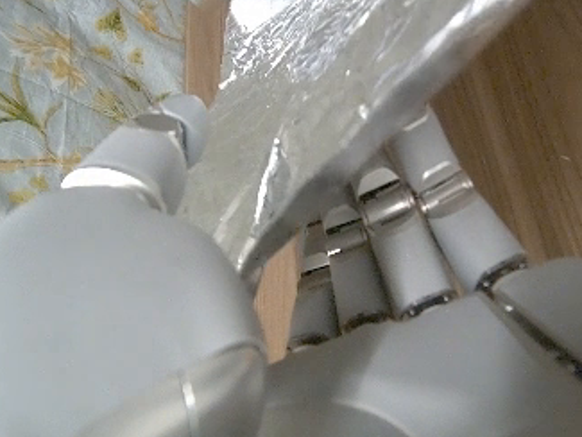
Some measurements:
Which sits further from the lens, point x=575, y=253 or point x=504, y=95? Answer in a sentence.
That's point x=504, y=95.
Point x=144, y=29 is how far from the camera? Answer in m. Answer in a sentence.
That's 0.708 meters.
How far back is point x=8, y=45 relative to point x=2, y=214, as seen by the camera? Answer in m. Answer in a sentence.
Point x=8, y=45 sits 0.089 meters further back.
How much farther into the scene does point x=74, y=83 lie than point x=572, y=178? Answer in m. Tell me briefly.
Close to 0.331 meters.
Find the real distance, not the image one, between point x=572, y=178 and point x=144, y=29. Answer in m. Tell me briefly.
Straight line: 0.689 meters.
